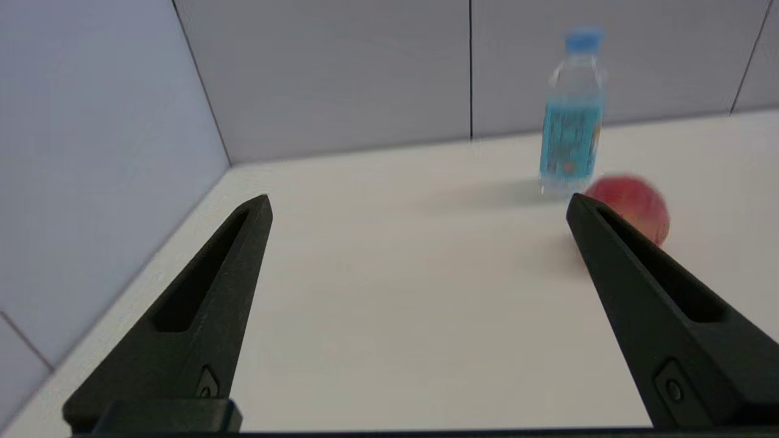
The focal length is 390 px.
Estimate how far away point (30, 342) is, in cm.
30.6
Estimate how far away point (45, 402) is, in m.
0.295
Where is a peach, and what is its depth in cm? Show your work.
Location: (633, 205)
Edges: (600, 176), (669, 225)
Size in the image = √((669 − 600)² + (225 − 176)²) = 85 px
Actual size ≈ 6.6 cm
Depth = focal length × actual size ÷ size in the image = 390 × 6.6 ÷ 85 = 30.3 cm
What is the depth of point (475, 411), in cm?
24.9
